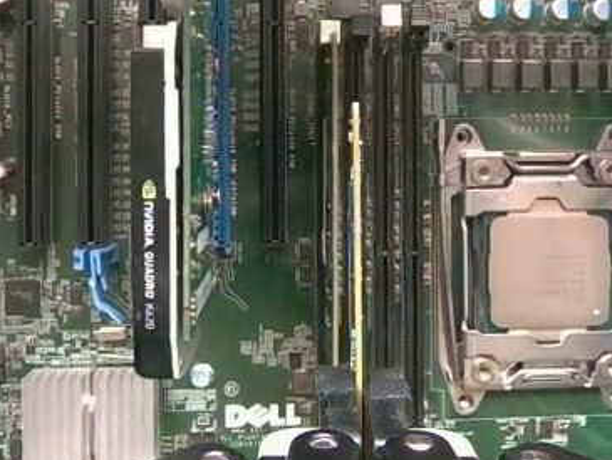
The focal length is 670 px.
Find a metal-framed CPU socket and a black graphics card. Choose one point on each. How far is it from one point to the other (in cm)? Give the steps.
Metal-framed CPU socket: at (550, 267), depth ≈ 23.2 cm
Black graphics card: at (160, 200), depth ≈ 16.2 cm
Offset in the image plane ≈ 12.4 cm
Depth offset = 23.2 − 16.2 = 7.0 cm
Total distance = √(offset in the image plane² + depth offset²) = √(12.4² + 7.0²) = 14.2 cm
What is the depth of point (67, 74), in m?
0.229
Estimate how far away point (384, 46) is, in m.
0.225
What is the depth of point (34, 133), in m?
0.221
